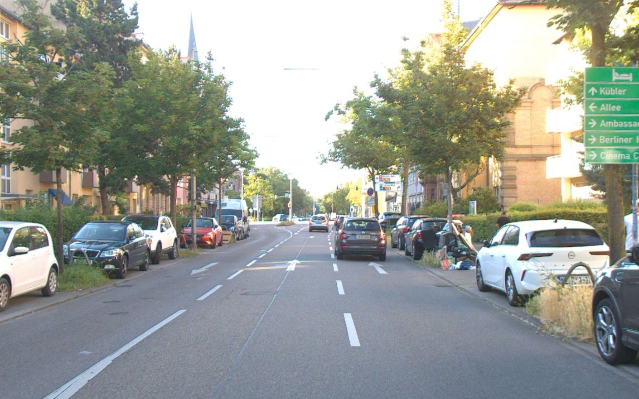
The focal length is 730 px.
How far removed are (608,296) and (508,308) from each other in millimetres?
4373

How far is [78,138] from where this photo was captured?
16.9 meters

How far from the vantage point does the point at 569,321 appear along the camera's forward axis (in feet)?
33.3

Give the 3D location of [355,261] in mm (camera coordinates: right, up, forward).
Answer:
(1235, -2027, 25299)

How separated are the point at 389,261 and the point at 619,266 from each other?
1768 centimetres

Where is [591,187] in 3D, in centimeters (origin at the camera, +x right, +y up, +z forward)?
(736, 32, 2011)

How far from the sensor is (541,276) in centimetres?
1240

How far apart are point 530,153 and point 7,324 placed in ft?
148

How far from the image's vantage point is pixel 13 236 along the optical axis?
13212 millimetres

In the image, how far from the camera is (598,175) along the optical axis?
19.2 metres

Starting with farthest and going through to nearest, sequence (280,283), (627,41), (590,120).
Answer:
(280,283) → (627,41) → (590,120)

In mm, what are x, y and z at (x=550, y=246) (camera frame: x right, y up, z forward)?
(3916, -754, 12553)

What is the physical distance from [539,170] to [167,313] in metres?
43.8

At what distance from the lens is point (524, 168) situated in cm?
5168

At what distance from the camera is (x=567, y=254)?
39.3 feet

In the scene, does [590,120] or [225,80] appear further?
[225,80]

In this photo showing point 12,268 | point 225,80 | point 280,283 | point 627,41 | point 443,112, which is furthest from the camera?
point 225,80

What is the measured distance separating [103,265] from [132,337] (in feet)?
31.3

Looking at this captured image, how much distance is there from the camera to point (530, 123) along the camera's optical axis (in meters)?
51.8

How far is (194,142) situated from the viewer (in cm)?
2712

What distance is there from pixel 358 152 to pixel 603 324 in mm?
42537

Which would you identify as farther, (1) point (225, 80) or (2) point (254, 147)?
(2) point (254, 147)

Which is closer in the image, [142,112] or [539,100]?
[142,112]
